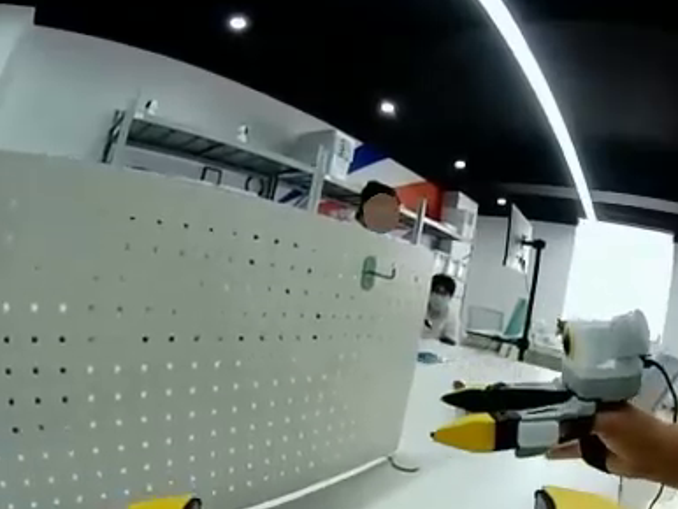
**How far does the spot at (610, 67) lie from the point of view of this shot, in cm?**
~199.2 cm.

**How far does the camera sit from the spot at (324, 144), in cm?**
~309.9 cm.

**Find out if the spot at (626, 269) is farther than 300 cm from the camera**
Yes.

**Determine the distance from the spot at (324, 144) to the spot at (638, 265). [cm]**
~474.0 cm.

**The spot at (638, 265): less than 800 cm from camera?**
Yes.

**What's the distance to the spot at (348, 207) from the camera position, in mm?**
~3646 mm.

